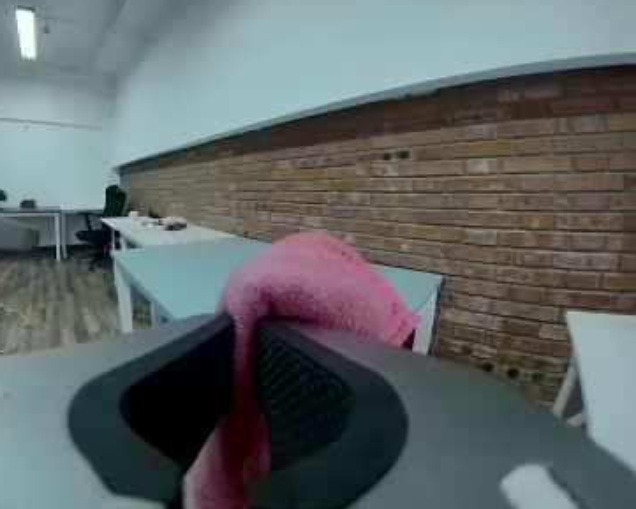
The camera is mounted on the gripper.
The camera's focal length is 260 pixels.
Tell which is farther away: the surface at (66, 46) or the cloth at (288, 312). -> The surface at (66, 46)
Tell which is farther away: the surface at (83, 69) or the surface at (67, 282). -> The surface at (83, 69)
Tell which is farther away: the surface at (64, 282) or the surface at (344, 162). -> The surface at (64, 282)
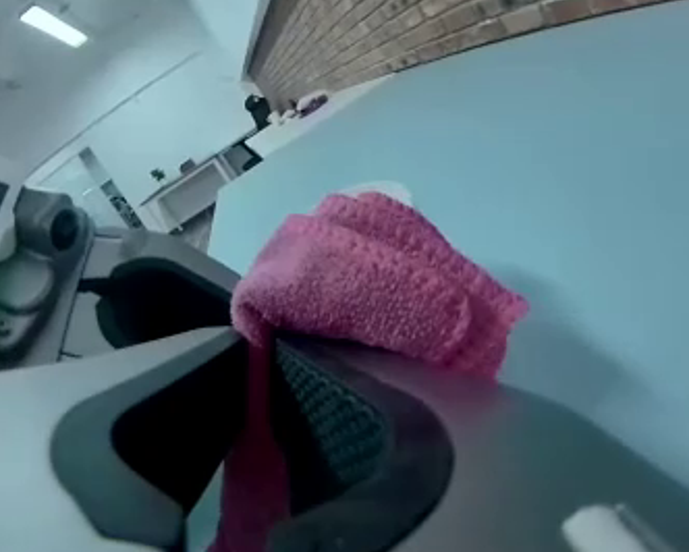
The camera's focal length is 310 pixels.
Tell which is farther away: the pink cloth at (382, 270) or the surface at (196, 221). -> The surface at (196, 221)
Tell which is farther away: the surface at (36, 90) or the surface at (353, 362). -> The surface at (36, 90)
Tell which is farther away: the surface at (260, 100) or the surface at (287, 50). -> The surface at (260, 100)
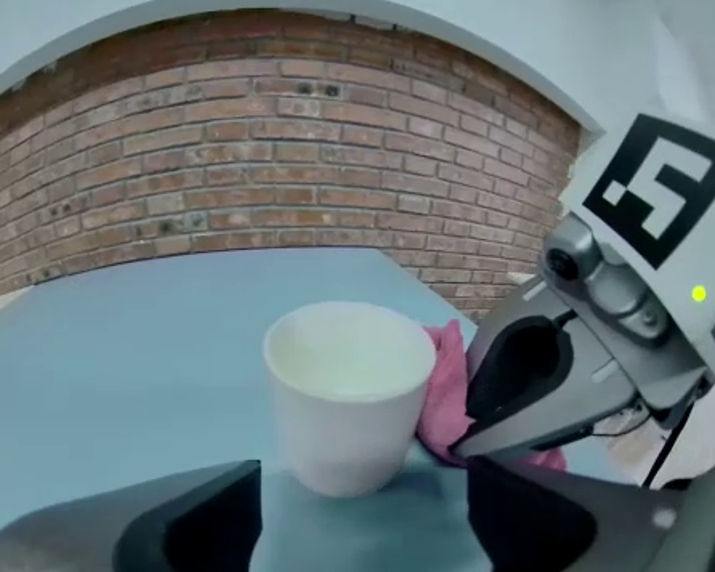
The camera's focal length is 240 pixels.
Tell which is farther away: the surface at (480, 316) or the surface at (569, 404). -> The surface at (480, 316)
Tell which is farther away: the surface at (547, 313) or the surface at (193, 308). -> The surface at (193, 308)
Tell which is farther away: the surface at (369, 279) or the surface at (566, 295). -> The surface at (369, 279)
